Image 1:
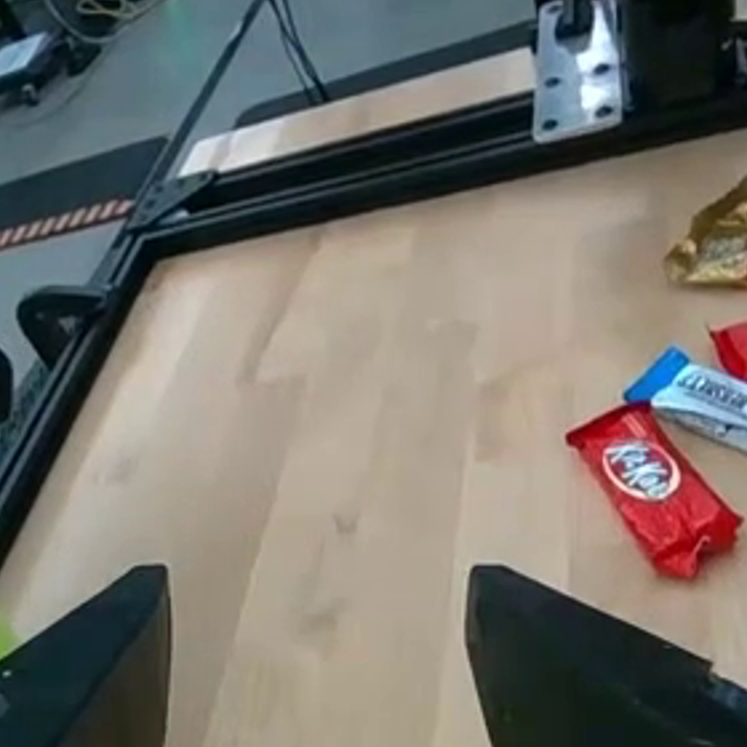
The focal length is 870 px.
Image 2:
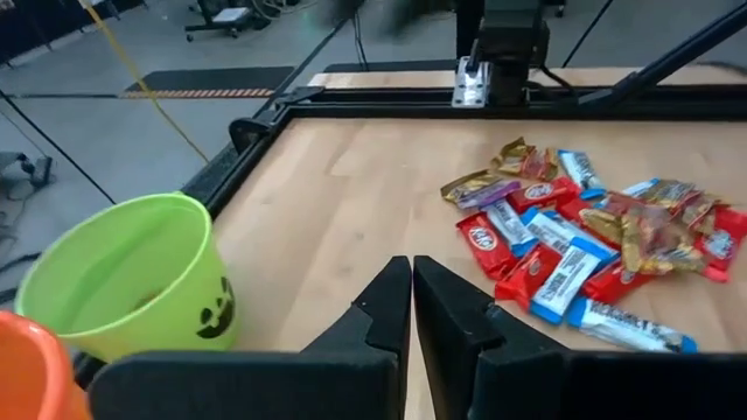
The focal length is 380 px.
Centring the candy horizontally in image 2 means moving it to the left.
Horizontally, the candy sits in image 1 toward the right.
